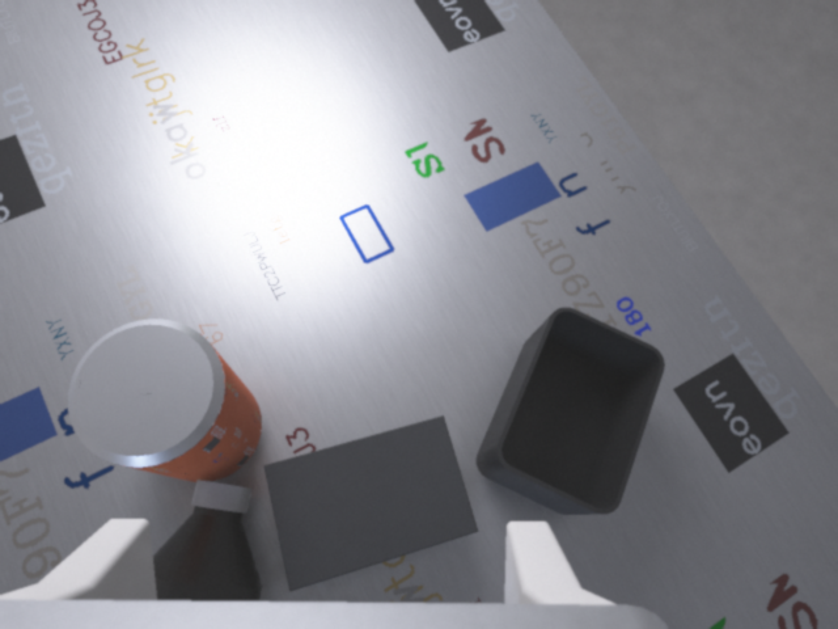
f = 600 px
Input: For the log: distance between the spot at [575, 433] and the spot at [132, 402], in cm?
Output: 26.7 cm
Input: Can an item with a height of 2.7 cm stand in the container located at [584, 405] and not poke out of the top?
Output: Yes
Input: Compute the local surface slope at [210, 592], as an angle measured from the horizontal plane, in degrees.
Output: 22 degrees
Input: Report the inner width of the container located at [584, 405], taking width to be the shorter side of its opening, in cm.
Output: 6.8 cm
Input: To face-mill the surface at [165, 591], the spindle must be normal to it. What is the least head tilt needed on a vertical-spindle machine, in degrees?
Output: 17 degrees
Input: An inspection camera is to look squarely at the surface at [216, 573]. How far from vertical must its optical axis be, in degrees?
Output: 39 degrees
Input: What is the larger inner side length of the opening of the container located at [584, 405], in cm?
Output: 9.9 cm
